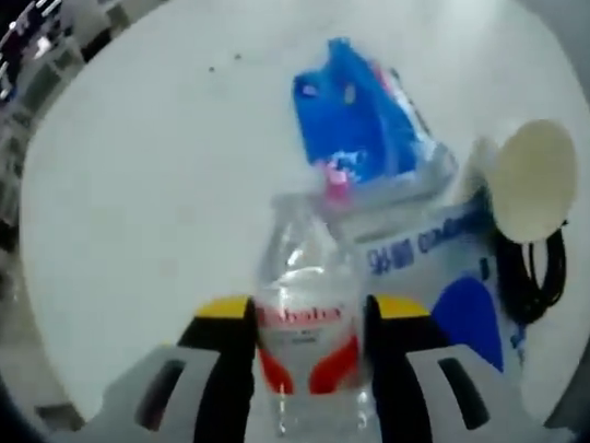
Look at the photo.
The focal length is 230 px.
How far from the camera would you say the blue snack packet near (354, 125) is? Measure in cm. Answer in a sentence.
It's about 14.8 cm away.
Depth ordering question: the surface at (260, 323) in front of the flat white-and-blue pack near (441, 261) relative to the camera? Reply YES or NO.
YES
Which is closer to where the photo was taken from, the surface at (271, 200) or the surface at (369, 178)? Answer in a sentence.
Pretty sure it's the surface at (369, 178).
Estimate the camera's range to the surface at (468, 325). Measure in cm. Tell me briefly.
Depth: 11.3 cm.
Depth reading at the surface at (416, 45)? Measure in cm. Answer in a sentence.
I'd say 20.4 cm.
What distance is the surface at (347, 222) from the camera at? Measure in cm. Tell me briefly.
Around 15.3 cm.
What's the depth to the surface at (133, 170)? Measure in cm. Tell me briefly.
Somewhere near 19.1 cm.
